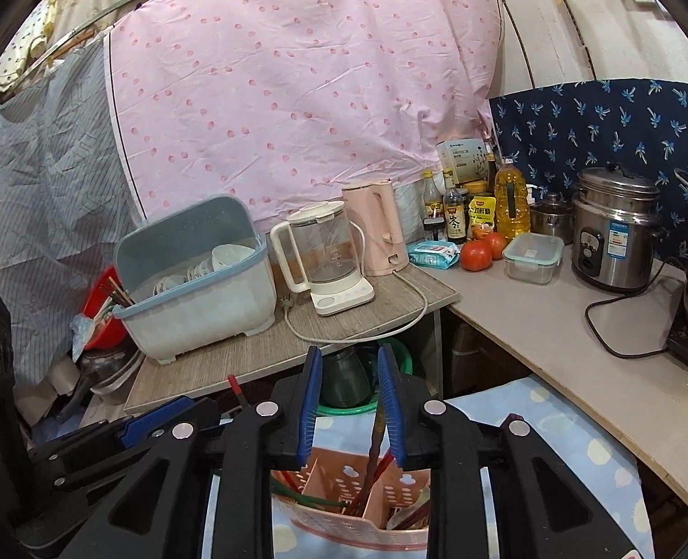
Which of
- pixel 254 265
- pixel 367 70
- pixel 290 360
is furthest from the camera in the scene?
pixel 367 70

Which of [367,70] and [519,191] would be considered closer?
[519,191]

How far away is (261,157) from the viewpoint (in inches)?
28.41

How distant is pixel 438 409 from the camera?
72 millimetres

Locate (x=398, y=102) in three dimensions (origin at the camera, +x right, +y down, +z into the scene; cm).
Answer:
(17.9, -59.8, 80.2)

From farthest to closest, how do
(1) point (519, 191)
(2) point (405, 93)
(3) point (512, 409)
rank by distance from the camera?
1. (2) point (405, 93)
2. (1) point (519, 191)
3. (3) point (512, 409)

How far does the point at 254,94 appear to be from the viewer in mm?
643

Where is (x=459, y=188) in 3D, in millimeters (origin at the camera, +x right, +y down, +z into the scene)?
(420, -333, 928)

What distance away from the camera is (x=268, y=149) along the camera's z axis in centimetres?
71.9

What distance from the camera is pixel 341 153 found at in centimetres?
79.3

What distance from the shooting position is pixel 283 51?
611 mm

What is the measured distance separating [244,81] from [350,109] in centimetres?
33.0

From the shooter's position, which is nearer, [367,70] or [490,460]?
[490,460]

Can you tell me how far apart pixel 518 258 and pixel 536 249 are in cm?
7.1

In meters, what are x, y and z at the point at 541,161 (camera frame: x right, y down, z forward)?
(0.717, -0.438, 0.777)

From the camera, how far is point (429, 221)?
895 millimetres

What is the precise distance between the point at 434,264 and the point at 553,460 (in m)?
0.749

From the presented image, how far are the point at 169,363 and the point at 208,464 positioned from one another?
0.670 meters

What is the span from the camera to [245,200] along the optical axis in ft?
2.459

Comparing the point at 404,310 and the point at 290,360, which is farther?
the point at 404,310

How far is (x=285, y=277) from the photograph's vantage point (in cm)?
66.0

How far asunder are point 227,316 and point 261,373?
15.1cm

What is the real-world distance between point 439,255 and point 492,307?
0.831ft
